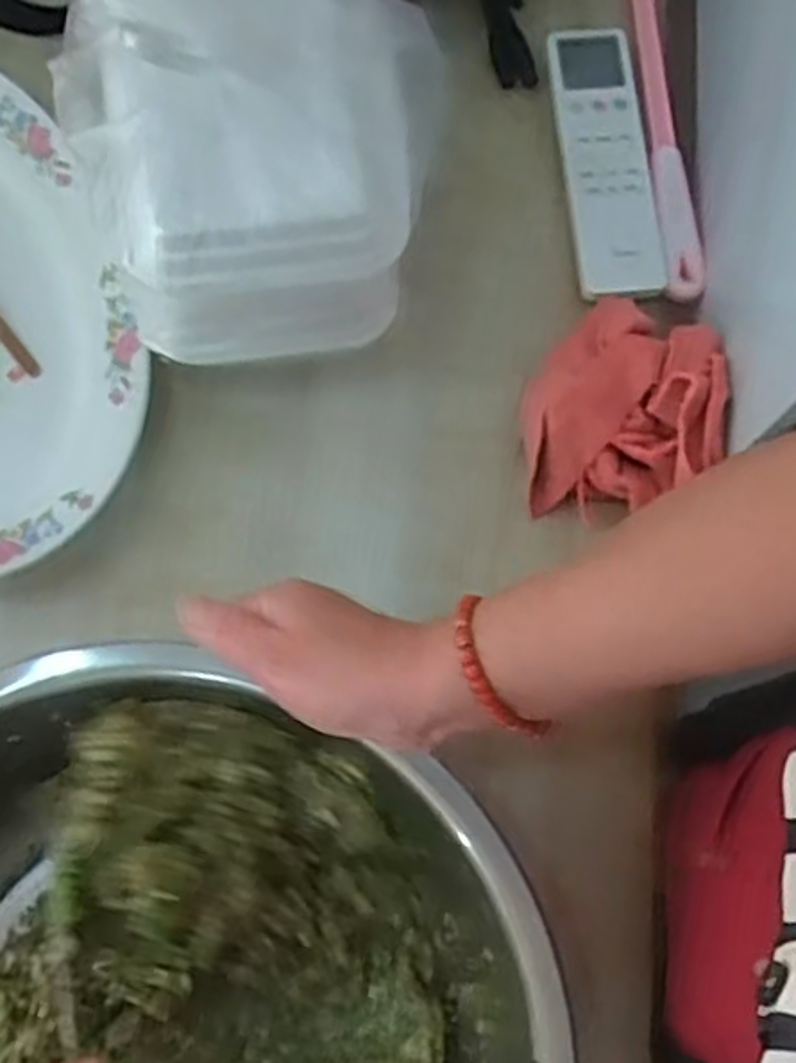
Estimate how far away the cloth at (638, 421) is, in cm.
54.6
